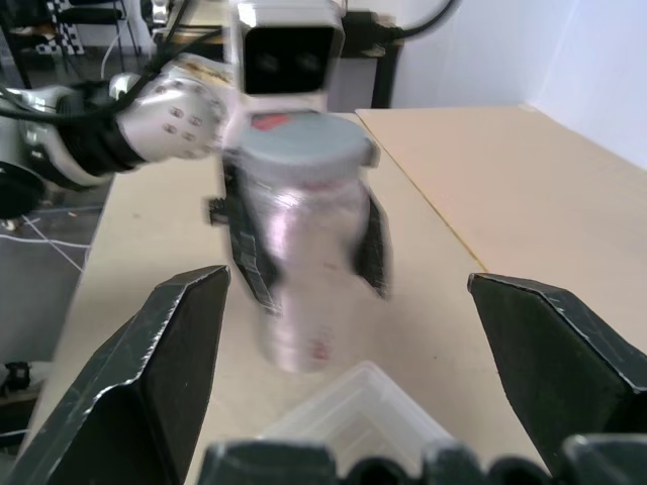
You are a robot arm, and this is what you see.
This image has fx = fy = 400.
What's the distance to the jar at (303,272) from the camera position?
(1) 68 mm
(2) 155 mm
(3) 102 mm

2

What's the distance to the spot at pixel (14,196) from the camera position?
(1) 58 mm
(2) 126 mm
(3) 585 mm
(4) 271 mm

4

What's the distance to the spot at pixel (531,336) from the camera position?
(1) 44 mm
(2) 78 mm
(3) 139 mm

2

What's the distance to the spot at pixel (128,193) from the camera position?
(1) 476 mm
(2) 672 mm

1

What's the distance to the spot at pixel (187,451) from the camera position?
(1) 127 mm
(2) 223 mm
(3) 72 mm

3

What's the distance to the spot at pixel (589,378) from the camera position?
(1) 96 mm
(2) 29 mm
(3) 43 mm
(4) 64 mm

4

